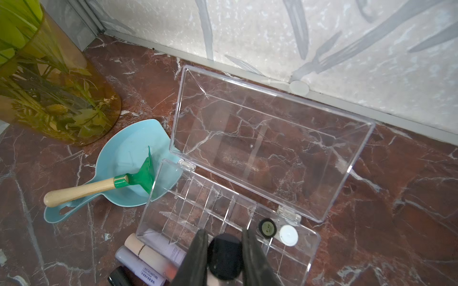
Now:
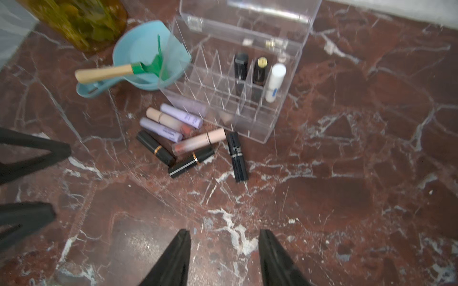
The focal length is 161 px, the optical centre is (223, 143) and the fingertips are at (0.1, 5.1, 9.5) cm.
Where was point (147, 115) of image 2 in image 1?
[125, 245]
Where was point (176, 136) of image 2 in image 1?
[157, 284]
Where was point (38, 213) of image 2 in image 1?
out of view
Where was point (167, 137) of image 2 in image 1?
[146, 282]
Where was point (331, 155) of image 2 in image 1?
out of view
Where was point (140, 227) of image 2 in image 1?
out of view
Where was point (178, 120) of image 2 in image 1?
[162, 258]
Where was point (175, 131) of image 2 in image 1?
[157, 276]
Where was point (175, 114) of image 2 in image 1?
[160, 247]
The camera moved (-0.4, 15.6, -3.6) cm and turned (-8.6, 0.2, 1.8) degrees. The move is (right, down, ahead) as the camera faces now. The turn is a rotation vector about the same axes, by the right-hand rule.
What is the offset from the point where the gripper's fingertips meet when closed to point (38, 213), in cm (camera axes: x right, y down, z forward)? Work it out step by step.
Same point in image 1: out of view, so can't triangulate
Depth by eye ≈ 11.4 cm
Right of the camera ≈ -13.1 cm
Down from the camera ≈ 4.6 cm
Offset = (right, down, depth) − fingertips = (-13.1, 4.6, 11.4) − (0.1, 5.1, 9.5) = (-13.2, -0.5, 1.9) cm
Is that point where the fingertips would close? no
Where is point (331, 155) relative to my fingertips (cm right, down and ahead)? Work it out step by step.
Same point in image 1: out of view, so can't triangulate
Depth by eye ≈ 25.5 cm
Right of the camera ≈ 17.1 cm
Down from the camera ≈ 1.7 cm
Offset = (right, down, depth) − fingertips = (17.1, 1.7, 25.5) − (0.1, 5.1, 9.5) = (17.0, -3.4, 16.0) cm
Is that point where the fingertips would close? no
